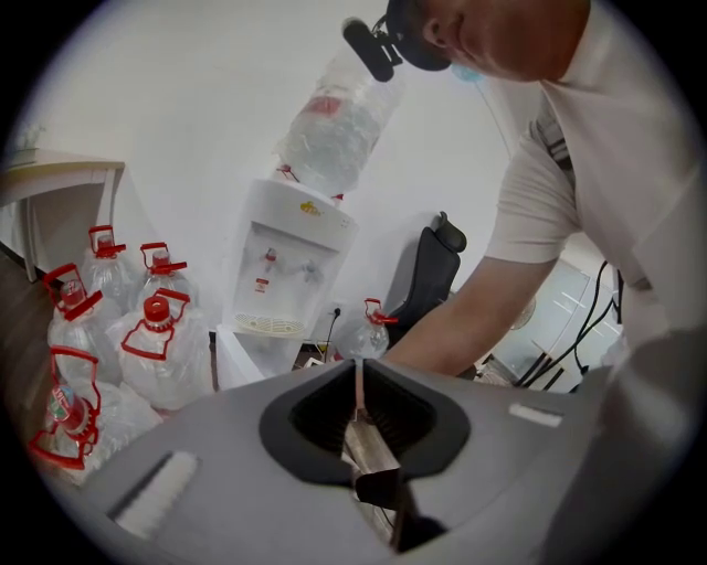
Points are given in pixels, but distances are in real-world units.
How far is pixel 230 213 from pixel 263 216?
33.1 cm

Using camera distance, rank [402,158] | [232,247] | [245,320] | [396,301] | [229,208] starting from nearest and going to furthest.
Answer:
1. [232,247]
2. [245,320]
3. [229,208]
4. [402,158]
5. [396,301]

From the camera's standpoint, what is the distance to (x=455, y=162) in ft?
2.590

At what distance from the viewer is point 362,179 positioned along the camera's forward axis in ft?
2.183

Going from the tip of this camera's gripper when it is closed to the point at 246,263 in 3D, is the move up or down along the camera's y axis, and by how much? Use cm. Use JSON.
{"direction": "up", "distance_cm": 9.4}

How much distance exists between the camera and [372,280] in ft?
3.069

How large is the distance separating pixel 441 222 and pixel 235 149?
0.997 m

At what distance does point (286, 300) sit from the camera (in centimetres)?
49.1

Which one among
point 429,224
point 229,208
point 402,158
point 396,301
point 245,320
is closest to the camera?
point 245,320

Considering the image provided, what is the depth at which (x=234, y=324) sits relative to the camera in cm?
42.3

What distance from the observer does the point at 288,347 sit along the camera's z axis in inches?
23.50

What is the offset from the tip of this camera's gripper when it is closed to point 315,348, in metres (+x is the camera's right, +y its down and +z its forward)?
(-0.249, 0.370, 0.851)

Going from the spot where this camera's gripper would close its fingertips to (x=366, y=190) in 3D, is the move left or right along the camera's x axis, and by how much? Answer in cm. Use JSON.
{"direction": "right", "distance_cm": 4.3}

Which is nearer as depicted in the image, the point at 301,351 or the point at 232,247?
the point at 232,247

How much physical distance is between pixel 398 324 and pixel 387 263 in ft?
1.136

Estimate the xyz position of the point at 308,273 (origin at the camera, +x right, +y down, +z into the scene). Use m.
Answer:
(-0.132, -0.017, 0.470)

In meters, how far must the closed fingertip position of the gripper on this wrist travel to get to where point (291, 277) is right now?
0.399

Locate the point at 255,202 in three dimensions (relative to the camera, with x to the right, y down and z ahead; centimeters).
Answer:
(-21.6, -16.8, 31.5)

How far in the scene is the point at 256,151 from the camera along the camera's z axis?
1.488 feet

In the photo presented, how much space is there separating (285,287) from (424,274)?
0.712 metres

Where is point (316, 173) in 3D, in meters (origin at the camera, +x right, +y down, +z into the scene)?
(-0.103, -0.286, 0.402)

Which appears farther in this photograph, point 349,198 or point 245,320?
point 349,198

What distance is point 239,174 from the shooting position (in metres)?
0.466

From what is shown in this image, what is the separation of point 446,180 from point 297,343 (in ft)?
3.792

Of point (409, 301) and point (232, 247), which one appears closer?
point (232, 247)

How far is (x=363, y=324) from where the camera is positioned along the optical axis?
2.484 feet

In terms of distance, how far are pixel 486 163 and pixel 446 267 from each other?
2.816 feet
